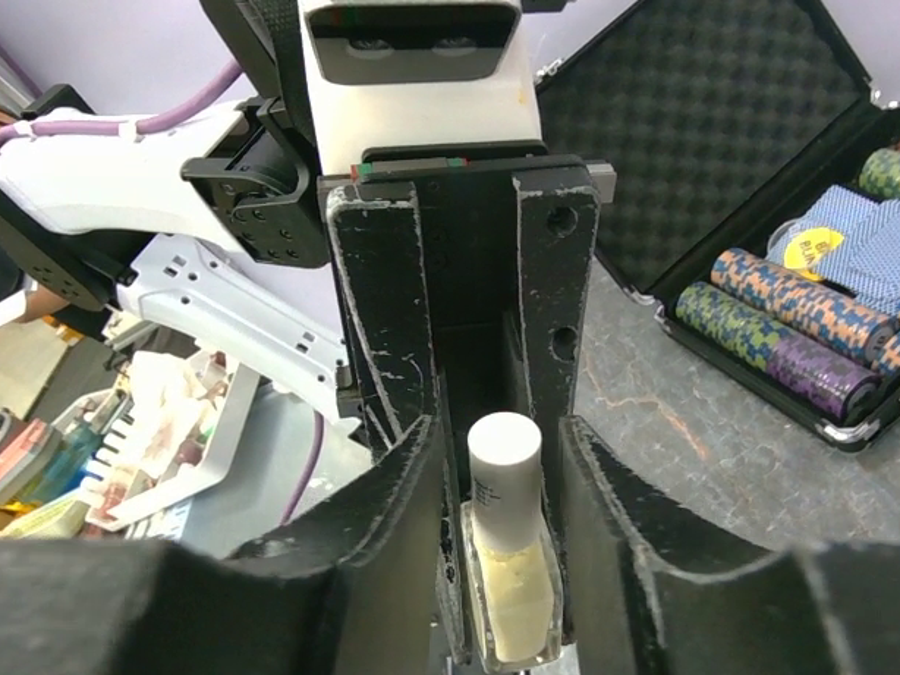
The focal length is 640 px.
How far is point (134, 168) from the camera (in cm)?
31.4
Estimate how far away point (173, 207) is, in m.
0.321
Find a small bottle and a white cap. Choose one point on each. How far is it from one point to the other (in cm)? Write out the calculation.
Small bottle: pixel (509, 549), depth ≈ 14.4 cm
White cap: pixel (504, 436), depth ≈ 13.4 cm
Difference across the image ≈ 2.7 cm
Depth difference = 14.4 − 13.4 = 1.0 cm
Straight-line distance = √(difference across the image² + depth difference²) = √(2.7² + 1.0²) = 2.9 cm
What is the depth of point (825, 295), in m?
0.467
